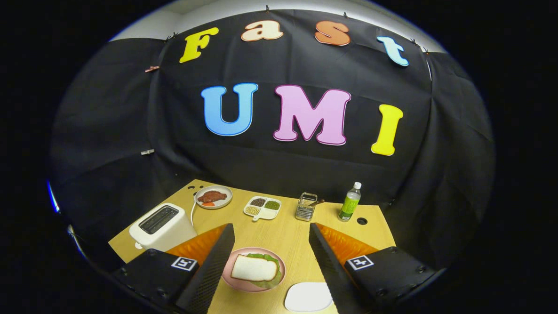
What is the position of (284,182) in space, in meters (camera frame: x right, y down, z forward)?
(0.030, 0.163, 0.841)

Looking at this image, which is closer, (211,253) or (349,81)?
(211,253)

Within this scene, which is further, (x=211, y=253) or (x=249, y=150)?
(x=249, y=150)

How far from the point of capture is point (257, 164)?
2.744 feet

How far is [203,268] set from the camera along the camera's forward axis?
0.201ft

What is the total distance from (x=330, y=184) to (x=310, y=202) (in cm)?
19.8

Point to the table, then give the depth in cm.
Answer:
[270, 235], 52.3 cm

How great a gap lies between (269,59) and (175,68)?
694 millimetres

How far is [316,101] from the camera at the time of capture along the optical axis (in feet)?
2.176

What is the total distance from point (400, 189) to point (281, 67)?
1.026 m

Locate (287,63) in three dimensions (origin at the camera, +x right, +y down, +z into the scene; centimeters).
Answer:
(4.3, -52.4, 62.0)

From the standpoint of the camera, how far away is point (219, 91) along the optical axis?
72.6cm

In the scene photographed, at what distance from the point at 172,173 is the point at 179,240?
0.847m

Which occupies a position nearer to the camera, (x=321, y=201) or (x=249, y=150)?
(x=321, y=201)

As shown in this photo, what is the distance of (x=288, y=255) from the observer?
1.379ft

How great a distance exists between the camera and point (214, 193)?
0.757 m

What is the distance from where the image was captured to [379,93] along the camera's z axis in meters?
0.579

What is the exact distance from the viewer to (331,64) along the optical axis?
58.1 centimetres
